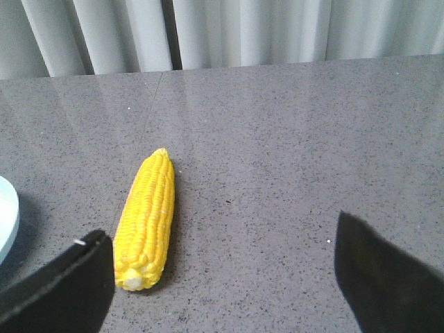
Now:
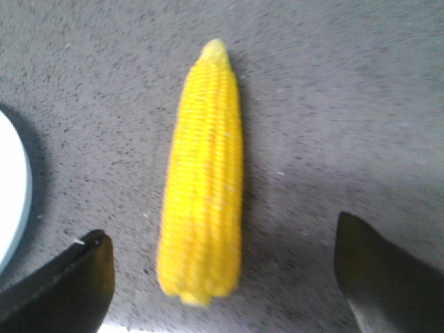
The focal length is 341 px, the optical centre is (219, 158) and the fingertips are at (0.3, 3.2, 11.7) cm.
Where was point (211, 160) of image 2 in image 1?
[151, 195]
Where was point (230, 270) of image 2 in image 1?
[158, 254]
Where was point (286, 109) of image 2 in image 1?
[207, 185]
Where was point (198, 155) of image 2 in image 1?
[143, 193]
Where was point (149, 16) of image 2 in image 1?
[121, 145]
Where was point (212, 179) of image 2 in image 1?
[151, 204]
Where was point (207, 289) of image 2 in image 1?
[141, 262]
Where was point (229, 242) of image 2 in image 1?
[159, 237]
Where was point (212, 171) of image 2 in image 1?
[151, 201]
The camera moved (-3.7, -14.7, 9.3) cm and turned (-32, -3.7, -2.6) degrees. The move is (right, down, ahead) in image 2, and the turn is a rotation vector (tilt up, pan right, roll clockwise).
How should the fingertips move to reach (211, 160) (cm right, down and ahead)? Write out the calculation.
Same point in image 1: (151, 195)
Lens distortion: small
With the camera's turn undone = (151, 195) rotated by (32, 3.7, 2.6) degrees = (171, -9)
Shift in y = -9 - 160 = -169 px
Pixels from centre = -9 - 158 = -167 px
Depth = (focal length * move down - pixels from centre * move ahead) / shift = (341 * (-14.7) - (-167) * 9.3) / (-169) = (-5012.7 - (-1553.1)) / (-169) = -3459.6 / (-169) = 20.5 cm
Right of the camera = (x - centre x) * depth / focal length = (211 - 219) * 20.5 / 341 = -0.5 cm
Down from the camera = (y - centre y) * depth / focal length = (160 - 158) * 20.5 / 341 = 0.1 cm
From the fingertips = (right, down, depth) - fingertips = (-0.5, 0.1, 20.5) - (0.3, 3.2, 11.7) = (-0.8, -3.1, 8.8) cm
Would the fingertips close on that exact spot? no
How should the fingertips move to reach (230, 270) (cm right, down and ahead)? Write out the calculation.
Same point in image 1: (158, 254)
Lens distortion: small
With the camera's turn undone = (158, 254) rotated by (32, 3.7, 2.6) degrees = (181, 56)
Shift in y = 56 - 270 = -214 px
Pixels from centre = 56 - 158 = -102 px
Depth = (focal length * move down - pixels from centre * move ahead) / shift = (341 * (-14.7) - (-102) * 9.3) / (-214) = (-5012.7 - (-948.6)) / (-214) = -4064.1 / (-214) = 19.0 cm
Right of the camera = (x - centre x) * depth / focal length = (230 - 219) * 19.0 / 341 = 0.6 cm
Down from the camera = (y - centre y) * depth / focal length = (270 - 158) * 19.0 / 341 = 6.2 cm
From the fingertips = (right, down, depth) - fingertips = (0.6, 6.2, 19.0) - (0.3, 3.2, 11.7) = (0.3, 3.0, 7.3) cm
Would the fingertips close on that exact spot? no
